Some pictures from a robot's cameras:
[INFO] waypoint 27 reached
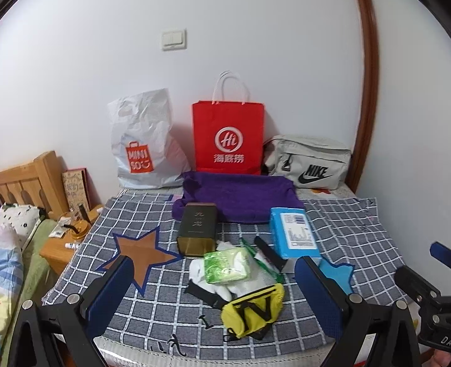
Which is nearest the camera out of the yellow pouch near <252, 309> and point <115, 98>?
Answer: It's the yellow pouch near <252, 309>.
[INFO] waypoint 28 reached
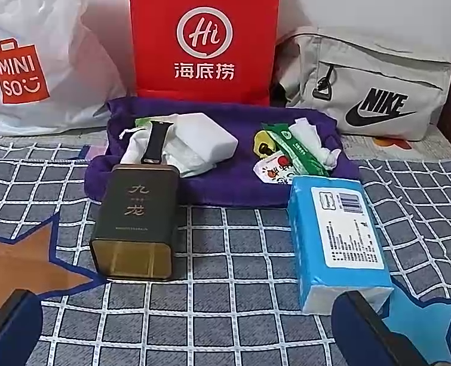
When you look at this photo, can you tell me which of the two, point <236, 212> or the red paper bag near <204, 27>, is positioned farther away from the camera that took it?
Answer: The red paper bag near <204, 27> sits farther back.
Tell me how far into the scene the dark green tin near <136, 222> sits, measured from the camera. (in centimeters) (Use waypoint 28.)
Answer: Its depth is about 34.4 centimeters.
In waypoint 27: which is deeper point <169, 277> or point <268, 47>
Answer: The farther one is point <268, 47>.
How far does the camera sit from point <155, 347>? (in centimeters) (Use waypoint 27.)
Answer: The camera is 20.3 centimeters from point <155, 347>.
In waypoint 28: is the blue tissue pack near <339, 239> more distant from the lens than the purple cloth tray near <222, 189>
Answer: No
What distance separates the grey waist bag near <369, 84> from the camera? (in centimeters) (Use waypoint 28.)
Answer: The depth is 58.0 centimeters.
